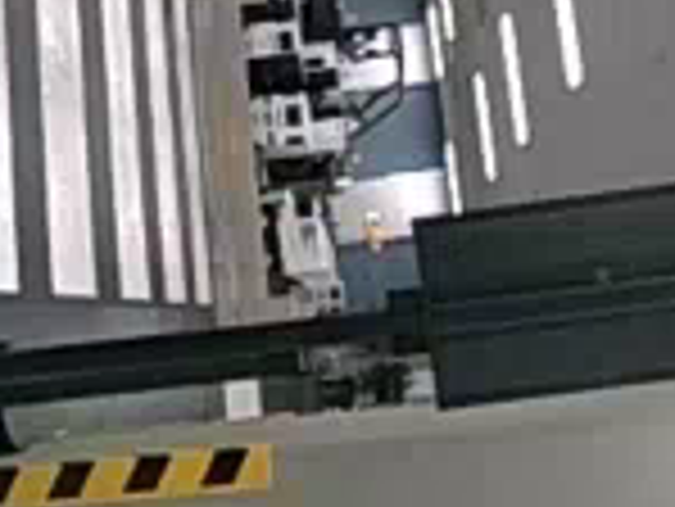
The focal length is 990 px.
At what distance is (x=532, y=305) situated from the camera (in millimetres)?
1675

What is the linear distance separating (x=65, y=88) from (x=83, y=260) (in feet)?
2.17

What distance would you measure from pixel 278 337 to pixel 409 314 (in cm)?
22.4

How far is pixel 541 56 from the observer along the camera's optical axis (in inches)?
276.44

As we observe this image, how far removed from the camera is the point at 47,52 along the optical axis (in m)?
3.49

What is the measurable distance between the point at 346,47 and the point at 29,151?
462.3 centimetres

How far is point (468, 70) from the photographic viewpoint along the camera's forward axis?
7618 mm

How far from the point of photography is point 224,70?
730.0 centimetres

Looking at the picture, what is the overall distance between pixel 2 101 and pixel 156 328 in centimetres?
209.2

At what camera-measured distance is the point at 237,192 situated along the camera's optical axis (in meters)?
7.44

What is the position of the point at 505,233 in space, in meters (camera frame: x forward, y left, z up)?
(1.775, -0.297, 0.040)

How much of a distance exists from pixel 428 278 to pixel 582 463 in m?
0.87

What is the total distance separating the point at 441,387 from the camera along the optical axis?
1.78m

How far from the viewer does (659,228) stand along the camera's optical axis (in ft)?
5.74

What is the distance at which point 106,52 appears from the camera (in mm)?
4343

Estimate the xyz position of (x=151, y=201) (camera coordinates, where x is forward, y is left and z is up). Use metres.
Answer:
(5.046, 0.961, 0.274)

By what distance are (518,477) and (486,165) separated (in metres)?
5.51

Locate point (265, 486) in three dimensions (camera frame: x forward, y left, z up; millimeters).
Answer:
(2405, 176, -549)
